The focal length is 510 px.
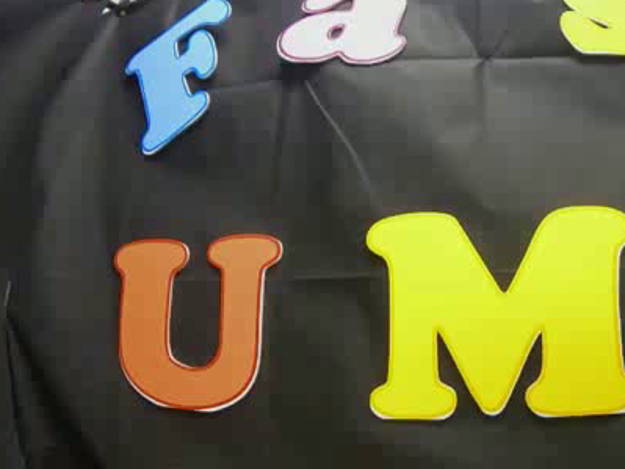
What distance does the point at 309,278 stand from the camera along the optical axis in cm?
64.1

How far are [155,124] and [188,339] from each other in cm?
39.0

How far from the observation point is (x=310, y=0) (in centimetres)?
71.5

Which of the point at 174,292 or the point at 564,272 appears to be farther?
the point at 174,292

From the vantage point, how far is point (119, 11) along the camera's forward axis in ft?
3.04

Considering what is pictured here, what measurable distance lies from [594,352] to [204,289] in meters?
0.53

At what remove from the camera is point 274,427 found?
635mm

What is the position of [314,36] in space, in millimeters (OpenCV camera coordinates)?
(-18, -327, 687)

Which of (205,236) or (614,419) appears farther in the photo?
(205,236)

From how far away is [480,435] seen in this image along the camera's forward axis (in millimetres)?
528

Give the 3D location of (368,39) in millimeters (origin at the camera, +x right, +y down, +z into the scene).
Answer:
(60, -313, 659)

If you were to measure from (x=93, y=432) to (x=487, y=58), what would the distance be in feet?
2.93

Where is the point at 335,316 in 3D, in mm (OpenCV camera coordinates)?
(28, 116, 622)

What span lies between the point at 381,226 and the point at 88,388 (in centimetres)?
57.8

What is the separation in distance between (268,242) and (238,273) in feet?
0.21

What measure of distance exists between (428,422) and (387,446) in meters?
0.07

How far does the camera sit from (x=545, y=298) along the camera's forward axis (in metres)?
0.52

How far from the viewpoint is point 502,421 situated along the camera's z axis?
20.54 inches

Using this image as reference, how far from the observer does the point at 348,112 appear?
64.9 cm

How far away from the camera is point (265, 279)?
0.66m
